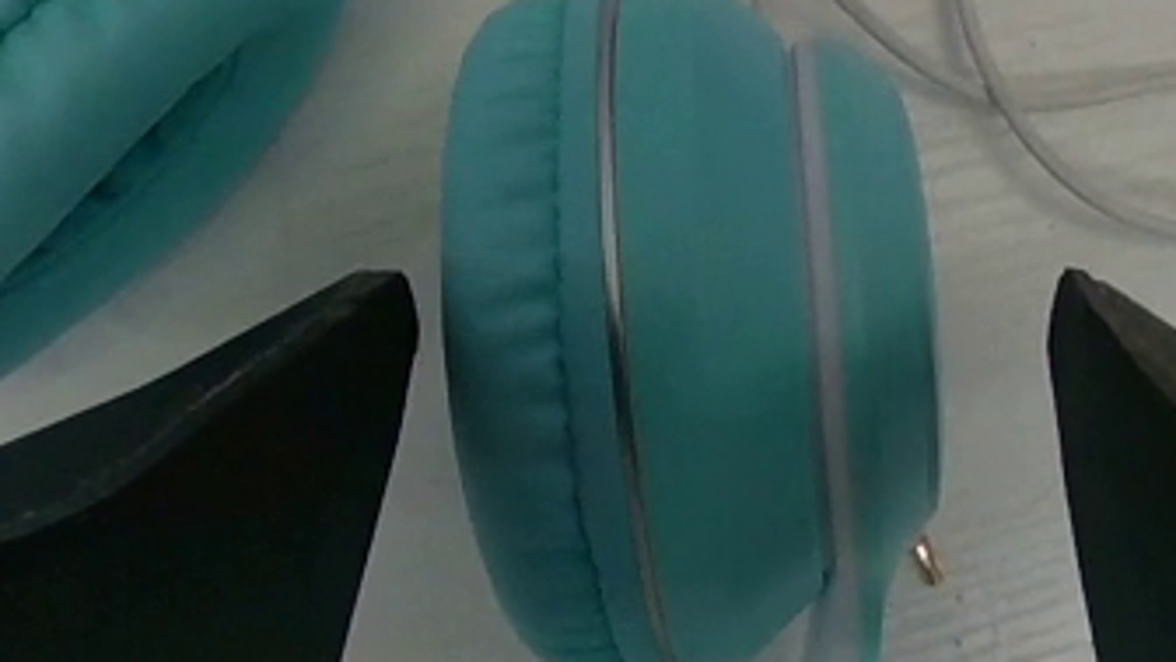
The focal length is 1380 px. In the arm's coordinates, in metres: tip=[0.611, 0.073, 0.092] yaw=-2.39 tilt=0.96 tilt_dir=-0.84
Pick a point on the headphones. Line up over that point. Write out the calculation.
Headphones: at (1, 15)
Spot straight below the gripper: (727, 309)
Error right in the image ≈ -0.076 m
Error up in the image ≈ 0.030 m
Image right, in the arm's axes = (cos(yaw), sin(yaw)) = (cos(-2.39), sin(-2.39)) = (-0.731, -0.683)
Image up, in the arm's axes = (-sin(yaw), cos(yaw)) = (0.683, -0.731)
Move = error right · image right + error up · image up = -0.076 · (-0.731, -0.683) + 0.030 · (0.683, -0.731) = (0.076, 0.030) m
Goal = tip + move = (0.611, 0.073) + (0.076, 0.030) = (0.687, 0.103) m
Length of the move = √(0.076² + 0.030²) = 0.082 m
Lined up before moving (within 0.02 m)? 0.082 ≥ 0.02, so no
